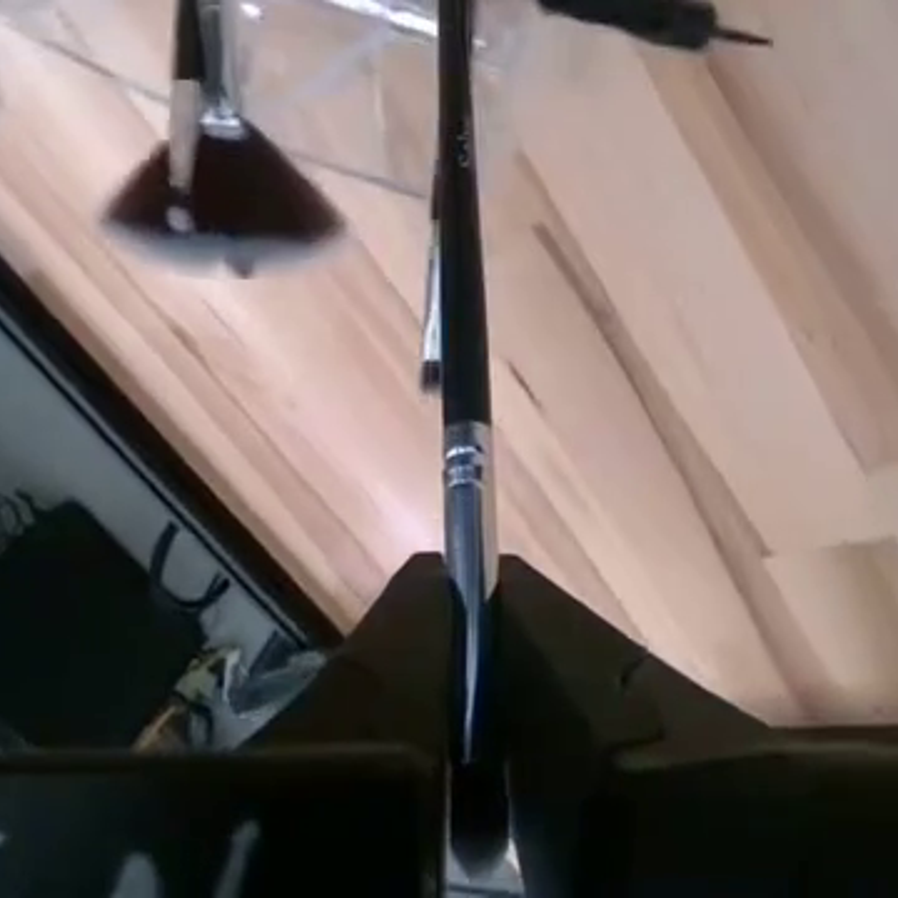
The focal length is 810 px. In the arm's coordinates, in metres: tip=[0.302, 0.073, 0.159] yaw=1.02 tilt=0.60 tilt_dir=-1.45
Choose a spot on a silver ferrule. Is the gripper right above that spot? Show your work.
Silver ferrule: pixel (460, 537)
Where the gripper would land: (722, 173)
Gap right in the image ≈ 0.000 m
Gap up in the image ≈ 0.017 m (as if seen from straight overhead; perspective puts the point's pixel below the landing spot)
Image right, in the arm's axes = (cos(yaw), sin(yaw)) = (cos(1.02), sin(1.02)) = (0.523, 0.852)
Image up, in the arm's axes = (-sin(yaw), cos(yaw)) = (-0.852, 0.523)
Move = gap right × image right + gap up × image up = 0.000 × (0.523, 0.852) + 0.017 × (-0.852, 0.523) = (-0.014, 0.009) m
Target = tip + move = (0.302, 0.073) + (-0.014, 0.009) = (0.288, 0.082) m
Length of the move = √((-0.014)² + 0.009²) = 0.017 m
Lined up (within 0.02 m)? 0.017 < 0.02, so yes
